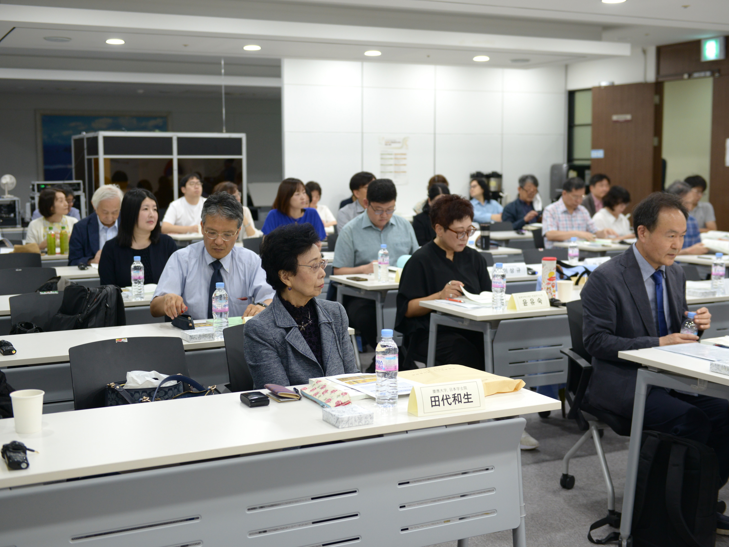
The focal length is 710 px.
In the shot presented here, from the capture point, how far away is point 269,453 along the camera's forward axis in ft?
6.68

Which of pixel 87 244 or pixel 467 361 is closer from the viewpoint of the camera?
pixel 467 361

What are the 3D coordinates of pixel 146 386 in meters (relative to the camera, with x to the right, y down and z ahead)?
(-0.78, 0.40, 2.52)

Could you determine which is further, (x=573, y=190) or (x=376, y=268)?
(x=573, y=190)

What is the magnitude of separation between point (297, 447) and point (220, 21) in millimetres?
6275

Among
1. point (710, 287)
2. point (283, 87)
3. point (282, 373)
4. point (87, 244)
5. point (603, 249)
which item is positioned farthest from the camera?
point (283, 87)

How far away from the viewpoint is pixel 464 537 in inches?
86.1

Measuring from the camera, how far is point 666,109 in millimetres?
11868

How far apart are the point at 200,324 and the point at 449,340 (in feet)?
4.58

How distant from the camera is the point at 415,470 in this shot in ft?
6.89

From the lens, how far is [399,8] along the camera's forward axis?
7475 mm

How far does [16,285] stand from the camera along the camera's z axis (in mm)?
4634

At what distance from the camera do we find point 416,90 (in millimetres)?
11068

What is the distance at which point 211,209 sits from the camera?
3497mm

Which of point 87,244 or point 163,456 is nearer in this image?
point 163,456

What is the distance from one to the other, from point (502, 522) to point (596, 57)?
8.65 metres

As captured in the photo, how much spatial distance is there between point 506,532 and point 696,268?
3.57 meters

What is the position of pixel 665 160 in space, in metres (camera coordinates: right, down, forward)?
(4.85, -1.81, 11.45)

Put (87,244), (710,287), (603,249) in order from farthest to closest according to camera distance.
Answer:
(603,249) → (87,244) → (710,287)

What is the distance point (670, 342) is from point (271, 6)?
6417mm

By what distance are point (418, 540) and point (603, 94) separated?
1070 centimetres

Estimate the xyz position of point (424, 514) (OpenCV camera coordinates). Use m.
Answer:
(0.18, 0.72, 2.11)

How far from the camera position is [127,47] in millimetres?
8334
